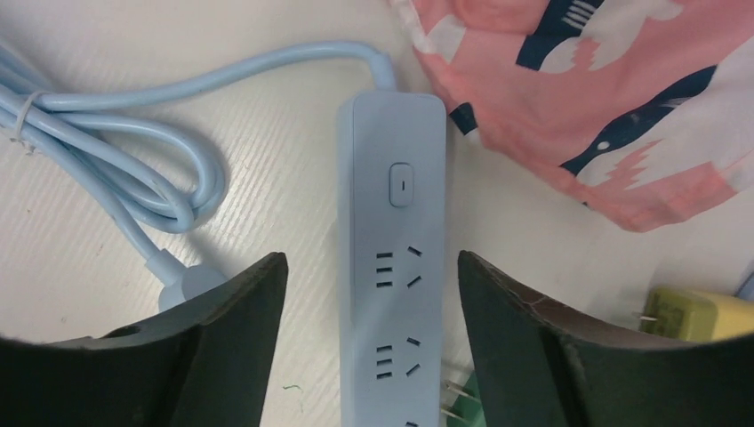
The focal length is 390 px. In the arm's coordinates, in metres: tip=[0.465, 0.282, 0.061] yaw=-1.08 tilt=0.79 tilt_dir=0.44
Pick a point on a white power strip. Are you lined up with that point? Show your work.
White power strip: at (391, 122)
Where the gripper would land if lowered vertically: (370, 251)
Offset right in the image ≈ 0.010 m
Offset up in the image ≈ 0.054 m
Image right, in the arm's axes = (cos(yaw), sin(yaw)) = (cos(-1.08), sin(-1.08)) = (0.471, -0.882)
Image up, in the arm's axes = (-sin(yaw), cos(yaw)) = (0.882, 0.471)
Move = offset right · image right + offset up · image up = 0.010 · (0.471, -0.882) + 0.054 · (0.882, 0.471) = (0.052, 0.017) m
Target = tip + move = (0.465, 0.282) + (0.052, 0.017) = (0.517, 0.299) m
Distance to move = √(0.052² + 0.017²) = 0.055 m
Lined up (within 0.02 m)? 0.055 ≥ 0.02, so no
